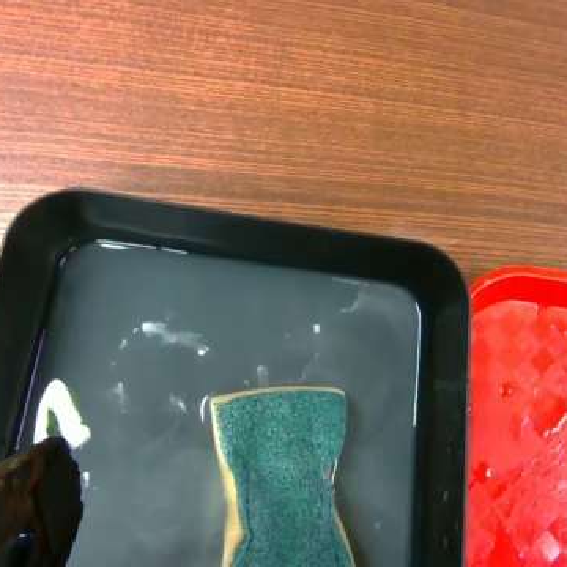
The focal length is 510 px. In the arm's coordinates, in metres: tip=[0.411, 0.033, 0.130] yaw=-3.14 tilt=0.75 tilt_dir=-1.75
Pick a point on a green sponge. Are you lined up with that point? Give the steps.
Green sponge: pixel (277, 424)
Spot straight below the gripper: (279, 445)
Gap right in the picture: about -0.001 m
Gap up in the picture: about 0.008 m
Picture right, in the arm's axes = (cos(yaw), sin(yaw)) = (cos(-3.14), sin(-3.14)) = (-1.000, -0.002)
Picture up, in the arm's axes = (-sin(yaw), cos(yaw)) = (0.002, -1.000)
Move = gap right * picture right + gap up * picture up = -0.001 * (-1.000, -0.002) + 0.008 * (0.002, -1.000) = (0.001, -0.008) m
New position = tip + move = (0.411, 0.033) + (0.001, -0.008) = (0.412, 0.025) m
Distance to move = sqrt(0.001^2 + (-0.008)^2) = 0.008 m
Lined up (within 0.02 m)? 0.008 < 0.02, so yes
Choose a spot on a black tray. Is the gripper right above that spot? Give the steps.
Black tray: pixel (77, 218)
Spot straight below the gripper: (279, 445)
Gap right in the picture: about -0.090 m
Gap up in the picture: about 0.090 m
Picture right, in the arm's axes = (cos(yaw), sin(yaw)) = (cos(-3.14), sin(-3.14)) = (-1.000, -0.002)
Picture up, in the arm's axes = (-sin(yaw), cos(yaw)) = (0.002, -1.000)
Move = gap right * picture right + gap up * picture up = -0.090 * (-1.000, -0.002) + 0.090 * (0.002, -1.000) = (0.090, -0.090) m
New position = tip + move = (0.411, 0.033) + (0.090, -0.090) = (0.501, -0.057) m
Distance to move = sqrt(0.090^2 + (-0.090)^2) = 0.127 m
Lined up (within 0.02 m)? 0.127 >= 0.02, so no
